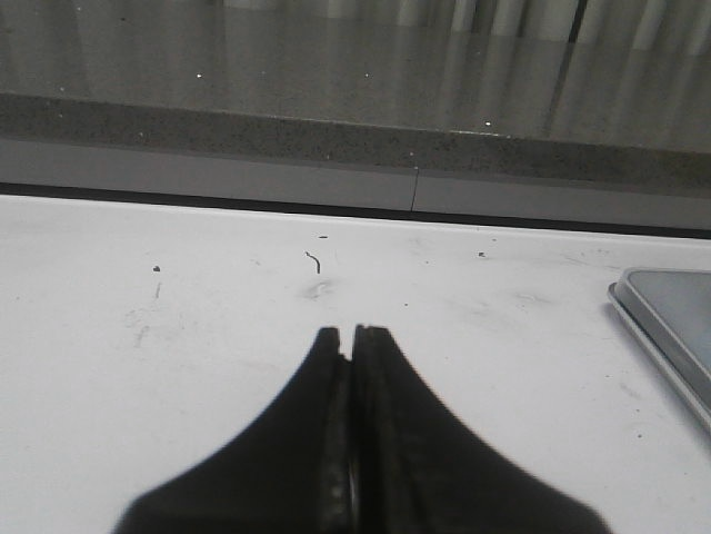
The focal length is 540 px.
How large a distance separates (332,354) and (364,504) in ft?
0.104

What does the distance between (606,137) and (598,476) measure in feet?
1.151

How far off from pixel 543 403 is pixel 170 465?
223 mm

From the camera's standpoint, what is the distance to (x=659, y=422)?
34.0 cm

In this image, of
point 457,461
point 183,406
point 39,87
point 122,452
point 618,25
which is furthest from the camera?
point 618,25

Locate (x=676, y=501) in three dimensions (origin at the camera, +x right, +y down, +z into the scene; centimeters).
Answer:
(16.9, 13.7, 29.0)

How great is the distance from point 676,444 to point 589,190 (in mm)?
281

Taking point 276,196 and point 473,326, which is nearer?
point 473,326

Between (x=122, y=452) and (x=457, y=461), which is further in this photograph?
(x=122, y=452)

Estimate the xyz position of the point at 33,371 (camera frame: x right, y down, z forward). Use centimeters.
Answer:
(-19.2, 7.7, 32.8)

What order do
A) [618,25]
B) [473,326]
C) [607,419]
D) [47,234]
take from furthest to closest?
[618,25] → [47,234] → [473,326] → [607,419]

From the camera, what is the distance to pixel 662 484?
0.982 ft

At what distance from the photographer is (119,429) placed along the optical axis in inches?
11.69

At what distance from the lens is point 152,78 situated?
55.8cm

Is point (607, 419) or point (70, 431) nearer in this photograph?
point (70, 431)

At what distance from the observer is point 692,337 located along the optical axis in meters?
0.358

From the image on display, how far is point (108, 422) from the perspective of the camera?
301mm

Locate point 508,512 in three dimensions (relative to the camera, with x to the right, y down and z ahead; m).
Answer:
(0.016, 0.028, 0.058)

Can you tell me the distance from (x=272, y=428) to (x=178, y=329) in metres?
0.315

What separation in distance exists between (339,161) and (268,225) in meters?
0.091

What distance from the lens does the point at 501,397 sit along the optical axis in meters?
0.346

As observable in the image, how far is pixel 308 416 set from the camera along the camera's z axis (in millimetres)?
83

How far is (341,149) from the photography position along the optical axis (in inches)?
20.19
